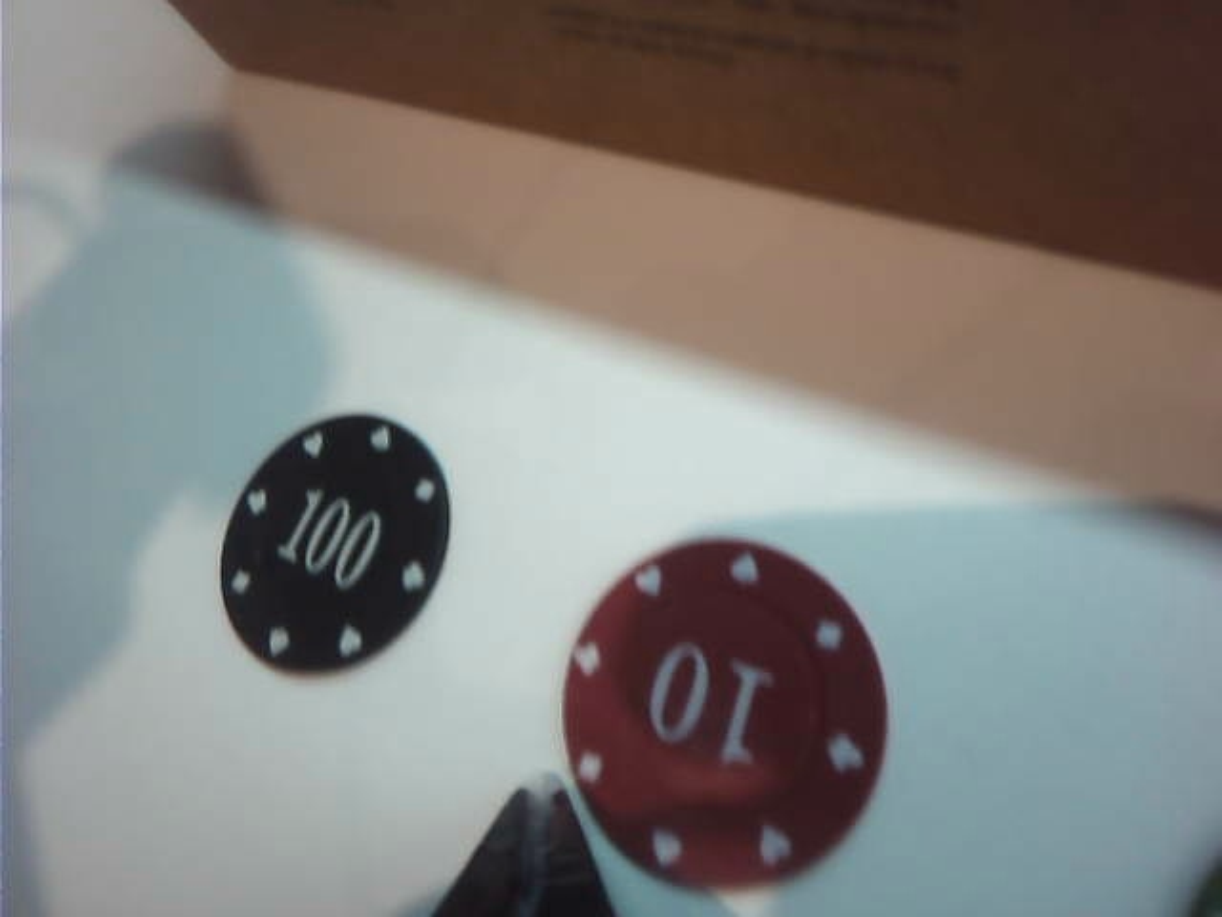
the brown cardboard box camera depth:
3 inches
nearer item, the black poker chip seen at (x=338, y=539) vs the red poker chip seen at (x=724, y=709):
the red poker chip
